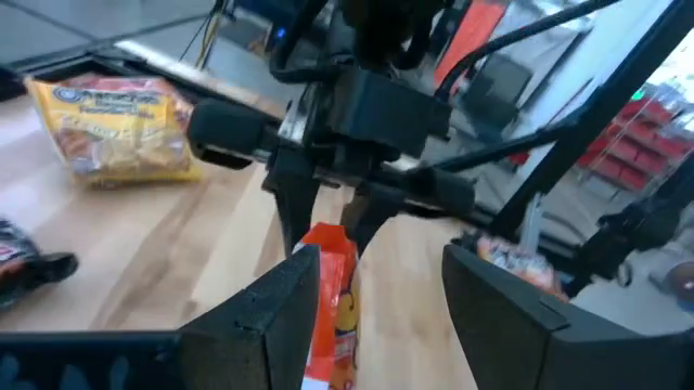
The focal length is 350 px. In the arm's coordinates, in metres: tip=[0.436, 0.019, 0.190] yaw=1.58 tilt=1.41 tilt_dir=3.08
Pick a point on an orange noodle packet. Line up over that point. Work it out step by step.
Orange noodle packet: pixel (331, 309)
Where the gripper would land: below the picture
Offset right in the picture: about 0.001 m
Offset up in the picture: about 0.018 m
Picture right, in the arm's axes = (cos(yaw), sin(yaw)) = (cos(1.58), sin(1.58)) = (-0.009, 1.000)
Picture up, in the arm's axes = (-sin(yaw), cos(yaw)) = (-1.000, -0.009)
Move = offset right * picture right + offset up * picture up = 0.001 * (-0.009, 1.000) + 0.018 * (-1.000, -0.009) = (-0.018, 0.001) m
New position = tip + move = (0.436, 0.019) + (-0.018, 0.001) = (0.418, 0.020) m
Distance to move = sqrt((-0.018)^2 + 0.001^2) = 0.018 m
Lined up already (within 0.02 m)? 0.018 < 0.02, so yes
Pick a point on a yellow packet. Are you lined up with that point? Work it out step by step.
Yellow packet: pixel (108, 125)
Where the gripper would land: below the picture
Offset right in the picture: about -0.213 m
Offset up in the picture: about 0.248 m
Picture right, in the arm's axes = (cos(yaw), sin(yaw)) = (cos(1.58), sin(1.58)) = (-0.009, 1.000)
Picture up, in the arm's axes = (-sin(yaw), cos(yaw)) = (-1.000, -0.009)
Move = offset right * picture right + offset up * picture up = -0.213 * (-0.009, 1.000) + 0.248 * (-1.000, -0.009) = (-0.246, -0.215) m
New position = tip + move = (0.436, 0.019) + (-0.246, -0.215) = (0.190, -0.196) m
Distance to move = sqrt((-0.246)^2 + (-0.215)^2) = 0.327 m
Lined up (within 0.02 m)? 0.327 >= 0.02, so no
